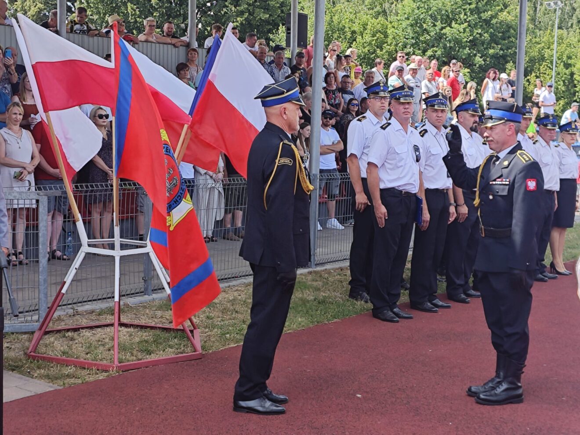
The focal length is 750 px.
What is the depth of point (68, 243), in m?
6.99
